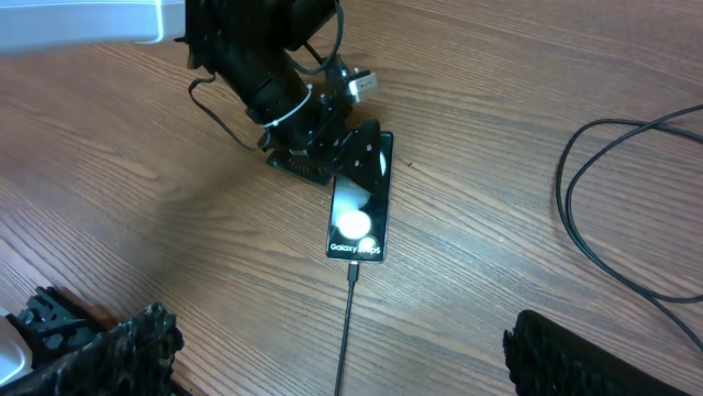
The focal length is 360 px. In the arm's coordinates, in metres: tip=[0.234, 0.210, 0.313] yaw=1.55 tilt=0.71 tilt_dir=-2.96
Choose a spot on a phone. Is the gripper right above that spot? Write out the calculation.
Phone: at (359, 208)
Spot straight below the gripper: (398, 301)
Offset right in the image: about -0.043 m
Offset up in the image: about 0.108 m
Image right, in the arm's axes = (cos(yaw), sin(yaw)) = (cos(1.55), sin(1.55)) = (0.021, 1.000)
Image up, in the arm's axes = (-sin(yaw), cos(yaw)) = (-1.000, 0.021)
Move = offset right * image right + offset up * image up = -0.043 * (0.021, 1.000) + 0.108 * (-1.000, 0.021) = (-0.109, -0.041) m
Target = tip + move = (0.234, 0.210) + (-0.109, -0.041) = (0.125, 0.169) m
Distance to move = sqrt((-0.109)^2 + (-0.041)^2) = 0.116 m
Lined up (within 0.02 m)? 0.116 >= 0.02, so no
